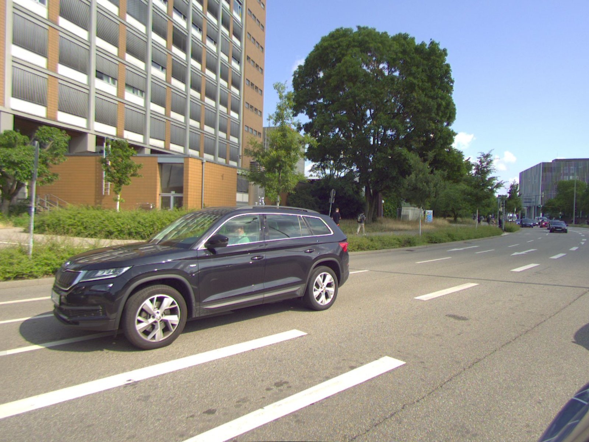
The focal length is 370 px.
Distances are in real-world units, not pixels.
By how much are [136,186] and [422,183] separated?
19396 mm

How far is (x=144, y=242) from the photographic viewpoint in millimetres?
4770

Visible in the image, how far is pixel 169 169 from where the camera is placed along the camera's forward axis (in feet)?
89.5

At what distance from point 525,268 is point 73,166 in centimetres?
2920

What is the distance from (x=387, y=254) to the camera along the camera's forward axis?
15688 millimetres

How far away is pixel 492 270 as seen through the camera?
36.4ft

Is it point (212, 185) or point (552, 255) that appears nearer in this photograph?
point (552, 255)

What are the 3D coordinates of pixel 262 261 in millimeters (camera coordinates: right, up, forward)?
(-447, -544, 5084)

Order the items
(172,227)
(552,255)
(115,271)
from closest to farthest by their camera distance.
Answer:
1. (115,271)
2. (172,227)
3. (552,255)

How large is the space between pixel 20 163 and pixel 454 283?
2523cm

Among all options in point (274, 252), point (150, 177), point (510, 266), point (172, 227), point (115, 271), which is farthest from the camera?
point (150, 177)

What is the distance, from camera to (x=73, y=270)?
13.3ft

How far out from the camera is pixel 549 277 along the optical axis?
9.71 metres

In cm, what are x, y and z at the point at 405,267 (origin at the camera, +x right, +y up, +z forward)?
(343, -140, 1141)

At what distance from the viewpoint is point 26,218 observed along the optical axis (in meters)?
22.4

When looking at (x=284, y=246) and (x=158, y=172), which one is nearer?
(x=284, y=246)

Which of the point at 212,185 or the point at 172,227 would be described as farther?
the point at 212,185

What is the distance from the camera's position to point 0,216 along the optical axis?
2321cm

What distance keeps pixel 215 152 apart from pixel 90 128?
66.7 ft

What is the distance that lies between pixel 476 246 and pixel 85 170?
2725 centimetres

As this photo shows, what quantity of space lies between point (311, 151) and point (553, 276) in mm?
31510

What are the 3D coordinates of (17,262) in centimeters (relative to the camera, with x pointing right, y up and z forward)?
(-616, -87, 805)

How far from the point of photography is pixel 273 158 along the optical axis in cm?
1278
